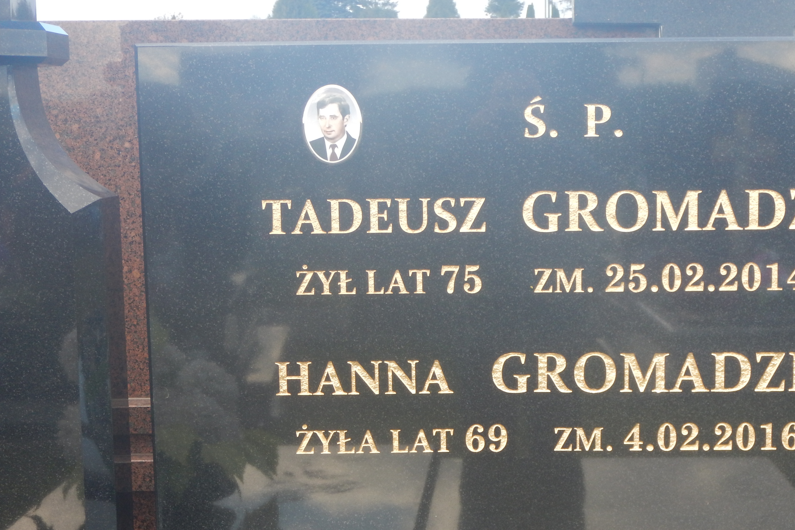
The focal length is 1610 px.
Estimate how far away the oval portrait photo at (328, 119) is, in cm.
245.1
